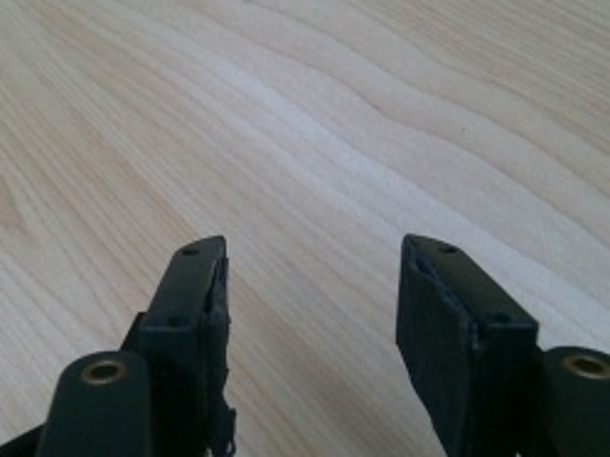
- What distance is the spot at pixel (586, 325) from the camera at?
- approximately 0.146 metres
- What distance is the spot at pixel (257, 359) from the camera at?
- approximately 0.145 metres
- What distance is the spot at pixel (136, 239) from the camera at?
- approximately 0.160 metres
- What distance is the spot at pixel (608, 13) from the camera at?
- approximately 0.186 metres
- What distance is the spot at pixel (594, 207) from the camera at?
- approximately 0.159 metres
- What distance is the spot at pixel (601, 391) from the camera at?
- approximately 0.065 metres
